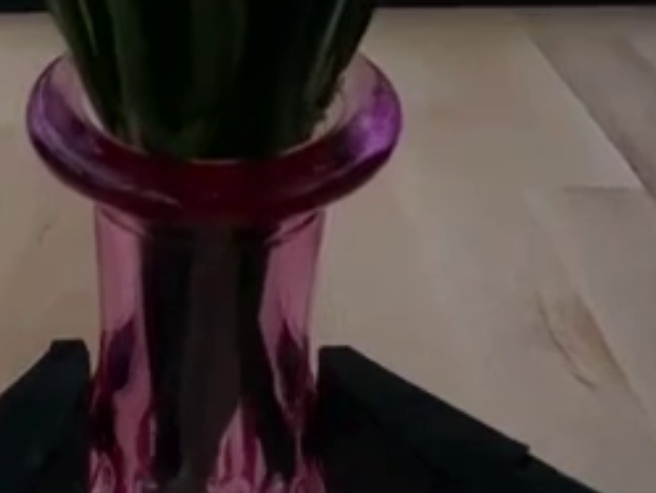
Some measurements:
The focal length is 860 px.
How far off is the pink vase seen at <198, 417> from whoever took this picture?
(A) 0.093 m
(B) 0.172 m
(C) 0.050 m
(A)

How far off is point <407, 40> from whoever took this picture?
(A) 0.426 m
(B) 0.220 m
(A)

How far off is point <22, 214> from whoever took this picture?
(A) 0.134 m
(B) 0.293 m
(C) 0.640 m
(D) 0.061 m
(B)

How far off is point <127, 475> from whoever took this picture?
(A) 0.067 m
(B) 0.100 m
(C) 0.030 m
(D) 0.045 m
(B)

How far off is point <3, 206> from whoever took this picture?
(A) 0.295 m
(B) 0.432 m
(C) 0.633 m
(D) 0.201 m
(A)

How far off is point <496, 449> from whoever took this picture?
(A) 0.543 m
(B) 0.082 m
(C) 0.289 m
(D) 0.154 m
(B)

